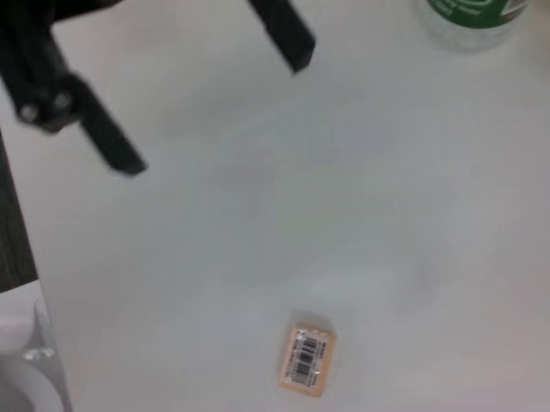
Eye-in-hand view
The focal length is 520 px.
**Question:** Compute the depth of the point at [45, 179] in camera coordinates. Measure in centimeters.
**Answer:** 30.1

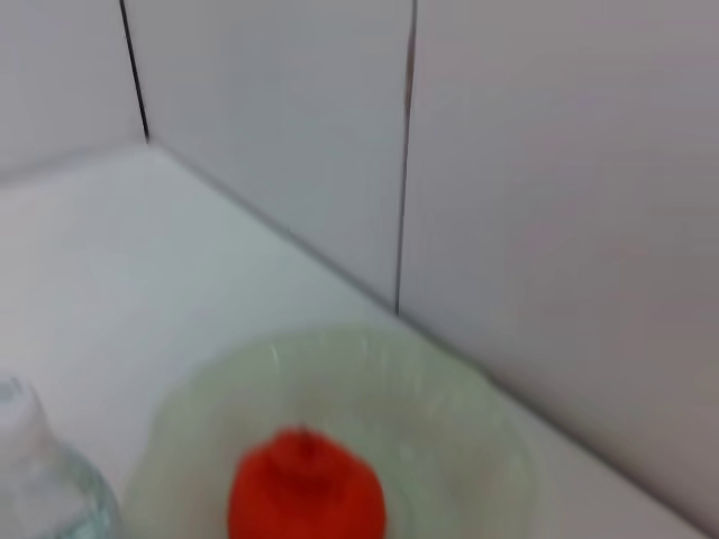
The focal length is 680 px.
**Question:** Compute the depth of the point at [197, 490] in camera coordinates. Measure in centimeters.
**Answer:** 38.6

